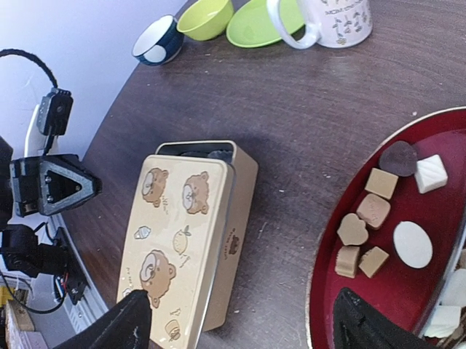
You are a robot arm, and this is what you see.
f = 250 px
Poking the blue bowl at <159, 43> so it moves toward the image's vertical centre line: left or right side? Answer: Left.
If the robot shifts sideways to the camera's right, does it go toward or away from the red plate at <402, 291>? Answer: Toward.
